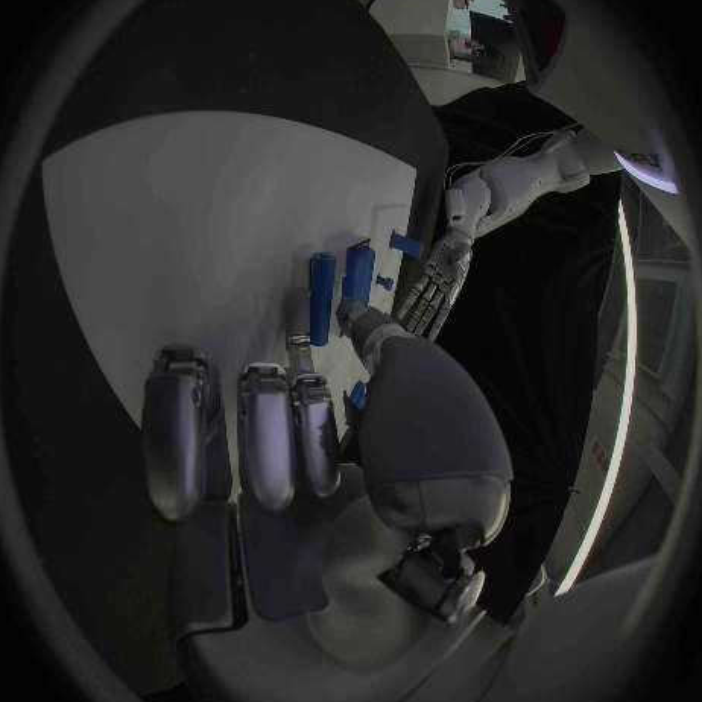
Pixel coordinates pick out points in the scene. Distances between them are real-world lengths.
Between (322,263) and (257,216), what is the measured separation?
45mm

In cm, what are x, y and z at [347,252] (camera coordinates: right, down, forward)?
(-0.3, -5.9, 14.7)

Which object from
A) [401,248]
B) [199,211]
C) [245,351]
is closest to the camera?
[199,211]

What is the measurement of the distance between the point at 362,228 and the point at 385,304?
0.520 ft

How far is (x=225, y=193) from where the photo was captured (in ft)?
0.229

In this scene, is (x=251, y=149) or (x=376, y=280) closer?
(x=251, y=149)

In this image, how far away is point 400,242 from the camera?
0.243m

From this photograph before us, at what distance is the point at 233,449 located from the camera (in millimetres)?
123

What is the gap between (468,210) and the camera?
1.235 feet

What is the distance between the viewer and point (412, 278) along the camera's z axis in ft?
1.698

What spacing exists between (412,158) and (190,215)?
31.2 cm

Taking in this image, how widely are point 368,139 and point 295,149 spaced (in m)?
0.092

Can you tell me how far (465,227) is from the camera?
392 millimetres

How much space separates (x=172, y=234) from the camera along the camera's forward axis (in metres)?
0.056

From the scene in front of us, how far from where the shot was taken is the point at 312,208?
120mm

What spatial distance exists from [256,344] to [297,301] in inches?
1.33

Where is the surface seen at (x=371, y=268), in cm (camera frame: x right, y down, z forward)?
(1.7, -5.4, 16.3)

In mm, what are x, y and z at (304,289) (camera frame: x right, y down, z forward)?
(-31, -34, 135)

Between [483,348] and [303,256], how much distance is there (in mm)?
991

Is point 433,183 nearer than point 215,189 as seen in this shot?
No

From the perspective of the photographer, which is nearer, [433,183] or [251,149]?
[251,149]

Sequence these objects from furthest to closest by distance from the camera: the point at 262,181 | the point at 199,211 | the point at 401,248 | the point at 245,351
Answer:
the point at 401,248 → the point at 245,351 → the point at 262,181 → the point at 199,211

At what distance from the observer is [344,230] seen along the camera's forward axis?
0.160m
